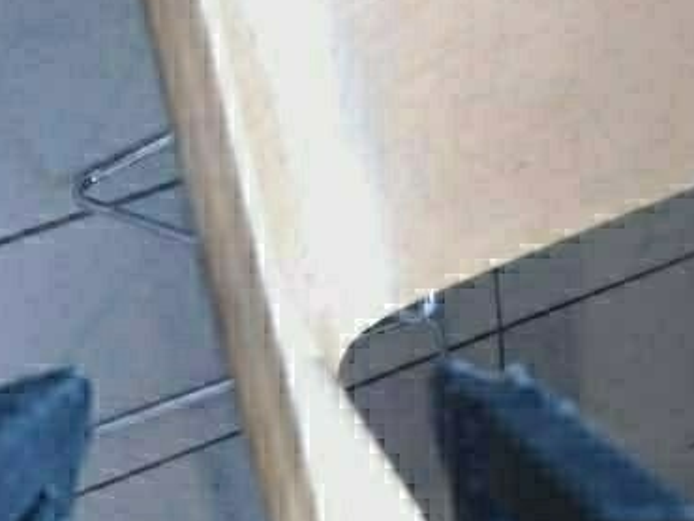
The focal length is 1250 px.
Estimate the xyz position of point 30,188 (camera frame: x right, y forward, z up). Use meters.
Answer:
(-0.258, 1.018, 0.059)

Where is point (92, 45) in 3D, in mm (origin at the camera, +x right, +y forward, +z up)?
(-200, 990, 169)

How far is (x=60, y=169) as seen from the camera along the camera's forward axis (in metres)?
1.022

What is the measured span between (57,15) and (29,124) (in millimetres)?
90

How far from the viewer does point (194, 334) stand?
1139mm

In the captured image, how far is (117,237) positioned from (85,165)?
73 millimetres

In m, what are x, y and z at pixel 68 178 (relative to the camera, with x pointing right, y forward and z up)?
(-0.230, 1.028, 0.068)

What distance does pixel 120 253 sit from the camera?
1076 mm

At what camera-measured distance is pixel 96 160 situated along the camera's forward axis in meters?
1.031

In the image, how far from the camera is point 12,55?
96.7cm

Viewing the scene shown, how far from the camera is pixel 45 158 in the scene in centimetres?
101.3

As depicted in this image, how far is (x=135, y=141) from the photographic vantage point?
103.9cm

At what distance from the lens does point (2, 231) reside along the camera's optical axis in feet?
3.357

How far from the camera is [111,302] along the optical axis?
1.091 meters
